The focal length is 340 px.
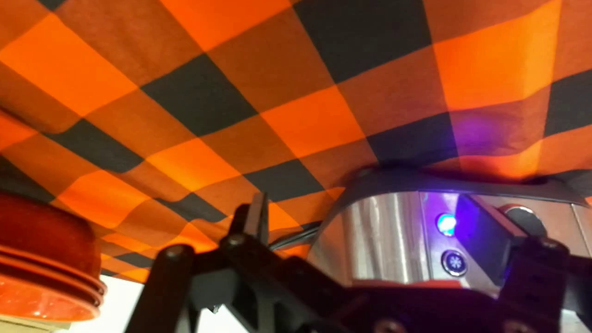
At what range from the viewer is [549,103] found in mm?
144

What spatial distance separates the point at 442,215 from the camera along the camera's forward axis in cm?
16.0

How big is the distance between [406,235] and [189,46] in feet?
0.41

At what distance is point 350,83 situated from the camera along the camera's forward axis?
0.14 meters

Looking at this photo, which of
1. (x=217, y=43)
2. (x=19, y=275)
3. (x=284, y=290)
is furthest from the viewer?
(x=19, y=275)

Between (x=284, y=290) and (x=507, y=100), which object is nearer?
(x=284, y=290)

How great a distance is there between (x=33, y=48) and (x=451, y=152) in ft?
0.62

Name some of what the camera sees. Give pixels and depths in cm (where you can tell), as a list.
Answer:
- round knob (525, 220)
- dark snowflake button (455, 262): 15.1 cm
- lit blue button (446, 224): 15.8 cm

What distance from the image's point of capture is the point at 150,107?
0.16m

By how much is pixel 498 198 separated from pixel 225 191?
0.500 feet

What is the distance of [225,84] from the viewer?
143mm

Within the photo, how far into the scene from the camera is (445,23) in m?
0.12

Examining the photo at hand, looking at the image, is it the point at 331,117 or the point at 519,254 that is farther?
the point at 331,117

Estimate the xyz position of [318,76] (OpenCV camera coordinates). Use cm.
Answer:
(0.9, -3.7, 13.7)

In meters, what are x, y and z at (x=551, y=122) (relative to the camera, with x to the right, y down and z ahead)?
(0.115, -0.021, 0.153)

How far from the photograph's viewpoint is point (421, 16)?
0.375 feet

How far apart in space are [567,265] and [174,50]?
6.13 inches

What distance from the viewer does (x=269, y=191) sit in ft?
0.70
